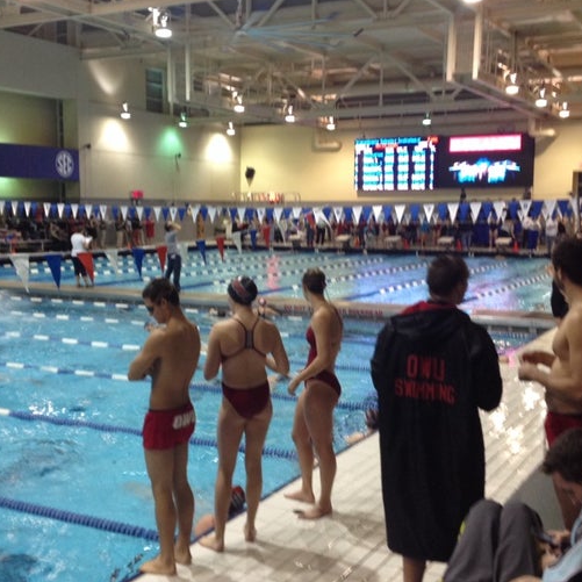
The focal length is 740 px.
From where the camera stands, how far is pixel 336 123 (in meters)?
30.6

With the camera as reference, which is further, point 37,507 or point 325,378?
point 37,507

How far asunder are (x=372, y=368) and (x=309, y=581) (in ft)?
4.30

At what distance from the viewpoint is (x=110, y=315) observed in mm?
13011

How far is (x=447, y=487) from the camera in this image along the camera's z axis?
2.74 metres

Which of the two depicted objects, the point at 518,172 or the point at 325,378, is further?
the point at 518,172

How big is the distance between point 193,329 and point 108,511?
2069mm

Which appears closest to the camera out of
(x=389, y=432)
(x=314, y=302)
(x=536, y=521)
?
(x=536, y=521)

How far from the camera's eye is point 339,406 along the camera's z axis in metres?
7.58

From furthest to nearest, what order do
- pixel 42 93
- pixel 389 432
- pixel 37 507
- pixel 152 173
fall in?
pixel 152 173 > pixel 42 93 > pixel 37 507 > pixel 389 432

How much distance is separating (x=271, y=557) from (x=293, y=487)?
1.01m

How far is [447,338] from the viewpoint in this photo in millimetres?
2680

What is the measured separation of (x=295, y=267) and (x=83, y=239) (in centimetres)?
783

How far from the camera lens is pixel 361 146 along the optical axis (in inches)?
1180

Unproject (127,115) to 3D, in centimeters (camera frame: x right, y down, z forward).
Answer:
(-580, -622, 2597)

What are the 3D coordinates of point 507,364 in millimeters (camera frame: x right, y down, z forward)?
(2495, 845, 8578)

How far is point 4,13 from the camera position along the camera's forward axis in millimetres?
17812

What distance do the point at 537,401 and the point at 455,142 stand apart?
22332 millimetres

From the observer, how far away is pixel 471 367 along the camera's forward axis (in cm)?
265

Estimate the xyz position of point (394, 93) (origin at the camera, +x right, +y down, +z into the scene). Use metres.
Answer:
(3.66, -6.99, 26.07)

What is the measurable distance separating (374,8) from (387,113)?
29.9ft

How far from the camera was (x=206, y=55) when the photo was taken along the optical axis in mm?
23639

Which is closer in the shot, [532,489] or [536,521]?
[536,521]
